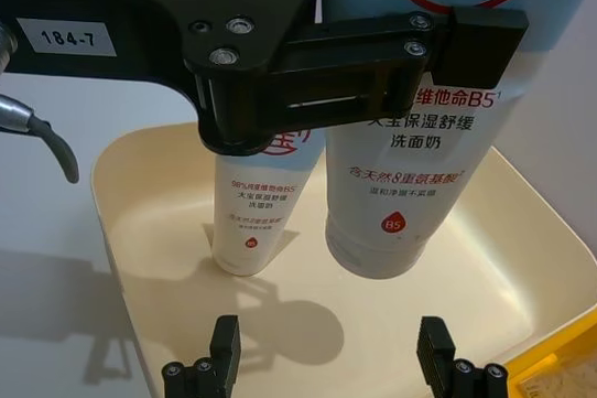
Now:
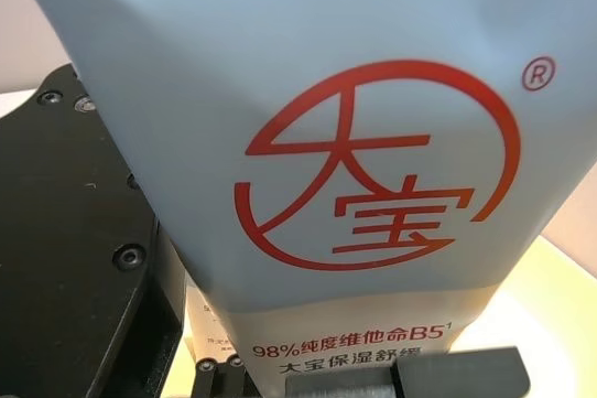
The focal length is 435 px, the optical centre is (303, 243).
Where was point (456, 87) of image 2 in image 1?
out of view
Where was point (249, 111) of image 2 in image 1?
out of view
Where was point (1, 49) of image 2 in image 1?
out of view
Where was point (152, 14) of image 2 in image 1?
out of view
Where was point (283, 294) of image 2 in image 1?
hidden
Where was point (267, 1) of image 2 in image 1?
out of view
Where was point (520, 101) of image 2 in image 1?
out of view
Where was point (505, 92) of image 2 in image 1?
out of view
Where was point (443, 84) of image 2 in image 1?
out of view
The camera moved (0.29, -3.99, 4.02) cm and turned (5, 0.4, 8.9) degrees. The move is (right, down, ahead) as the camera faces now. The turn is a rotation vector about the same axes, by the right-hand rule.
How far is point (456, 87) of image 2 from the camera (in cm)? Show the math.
Match in image 1: out of view, so can't triangulate
Depth ≈ 7.1 cm
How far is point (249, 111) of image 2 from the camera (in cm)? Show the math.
Match in image 1: out of view, so can't triangulate
Depth ≈ 7.1 cm
